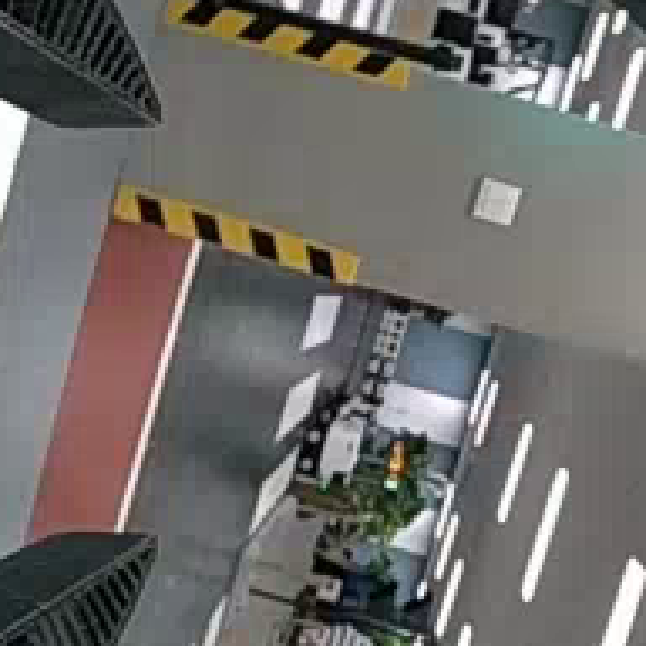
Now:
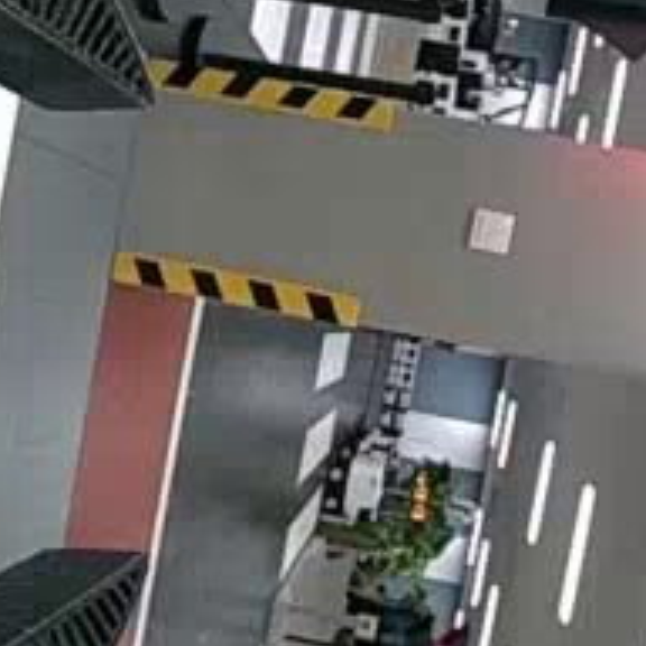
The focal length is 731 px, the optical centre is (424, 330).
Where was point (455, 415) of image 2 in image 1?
[437, 390]
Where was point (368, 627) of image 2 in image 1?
[331, 589]
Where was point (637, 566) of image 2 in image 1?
[603, 551]
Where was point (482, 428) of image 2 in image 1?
[462, 405]
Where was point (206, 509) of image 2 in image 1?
[182, 456]
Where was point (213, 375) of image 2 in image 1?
[203, 322]
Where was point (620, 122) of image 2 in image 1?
[632, 111]
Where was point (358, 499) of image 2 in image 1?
[333, 463]
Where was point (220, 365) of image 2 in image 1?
[211, 312]
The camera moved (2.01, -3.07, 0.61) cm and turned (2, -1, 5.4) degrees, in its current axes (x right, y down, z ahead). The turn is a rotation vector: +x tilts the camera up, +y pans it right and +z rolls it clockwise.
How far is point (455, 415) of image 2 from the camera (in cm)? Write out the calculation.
Same point in image 1: (437, 390)
Lens distortion: small
With the camera's turn undone = (437, 390) rotated by (-2, 1, -5.4) degrees = (457, 414)
Parallax in x = 457 − 455 = 2 px, too small to triangulate
Estimated depth ≈ 1462.9 cm
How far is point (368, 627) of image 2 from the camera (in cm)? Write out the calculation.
Same point in image 1: (331, 589)
Lens distortion: small
With the camera's turn undone = (331, 589) rotated by (-2, 1, -5.4) degrees = (369, 625)
Parallax in y = 625 − 627 = -2 px, too small to triangulate
Estimated depth ≈ 1138.7 cm
